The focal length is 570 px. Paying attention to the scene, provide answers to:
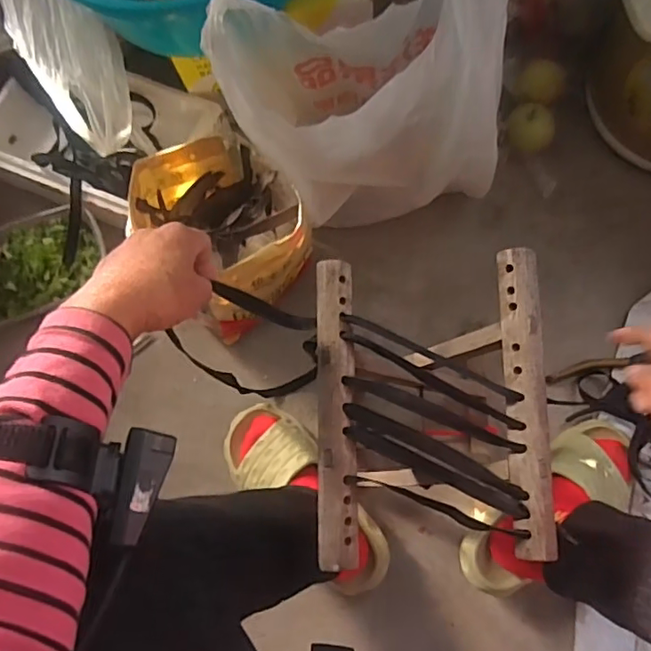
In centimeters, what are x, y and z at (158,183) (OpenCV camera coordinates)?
(-19.6, -16.7, 69.3)

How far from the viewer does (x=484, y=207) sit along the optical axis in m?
0.81

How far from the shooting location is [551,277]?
2.696ft

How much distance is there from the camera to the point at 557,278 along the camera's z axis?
821 mm

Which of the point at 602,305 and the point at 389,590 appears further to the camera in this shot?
the point at 602,305

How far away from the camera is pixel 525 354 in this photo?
492 mm

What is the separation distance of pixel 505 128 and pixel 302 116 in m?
0.29

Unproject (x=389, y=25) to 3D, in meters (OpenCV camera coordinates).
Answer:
(0.070, -0.324, 0.623)

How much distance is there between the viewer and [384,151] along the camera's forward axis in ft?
2.22

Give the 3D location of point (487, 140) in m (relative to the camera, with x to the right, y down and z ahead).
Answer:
(0.184, -0.208, 0.636)

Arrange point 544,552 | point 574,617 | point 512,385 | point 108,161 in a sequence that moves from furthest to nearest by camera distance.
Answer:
1. point 108,161
2. point 574,617
3. point 512,385
4. point 544,552

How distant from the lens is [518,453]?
475 millimetres

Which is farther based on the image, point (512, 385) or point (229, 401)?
point (229, 401)

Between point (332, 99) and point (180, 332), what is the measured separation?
1.214 ft

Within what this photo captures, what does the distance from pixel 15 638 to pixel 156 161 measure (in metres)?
0.51

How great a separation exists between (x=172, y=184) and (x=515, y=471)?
1.670 feet

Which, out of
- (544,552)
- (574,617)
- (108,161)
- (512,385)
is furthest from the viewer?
(108,161)

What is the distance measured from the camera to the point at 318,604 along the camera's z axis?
2.275 feet

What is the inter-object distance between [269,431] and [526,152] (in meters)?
0.53

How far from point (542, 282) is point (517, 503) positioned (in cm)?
45.2

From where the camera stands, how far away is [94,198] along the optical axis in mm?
795

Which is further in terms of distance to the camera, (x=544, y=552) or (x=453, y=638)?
(x=453, y=638)

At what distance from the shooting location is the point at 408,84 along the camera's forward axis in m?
0.57
